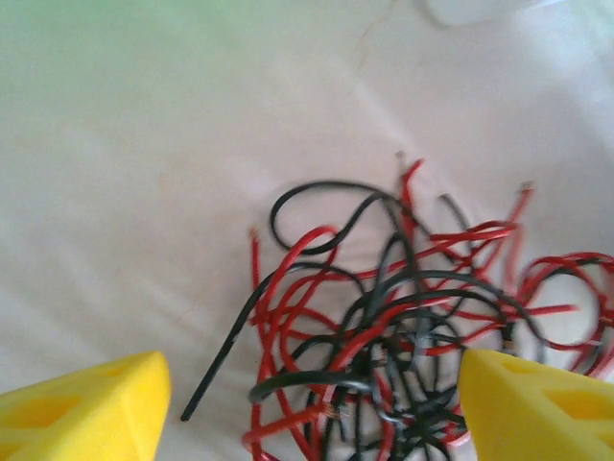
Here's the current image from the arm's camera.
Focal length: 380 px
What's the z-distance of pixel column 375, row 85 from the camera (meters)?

0.224 meters.

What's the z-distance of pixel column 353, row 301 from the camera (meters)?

0.179 meters.

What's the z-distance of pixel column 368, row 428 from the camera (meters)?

0.164 meters.

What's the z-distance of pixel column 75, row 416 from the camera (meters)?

0.063 meters.

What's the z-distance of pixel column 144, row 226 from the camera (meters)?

0.153 meters.

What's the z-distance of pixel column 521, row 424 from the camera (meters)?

0.068 meters.

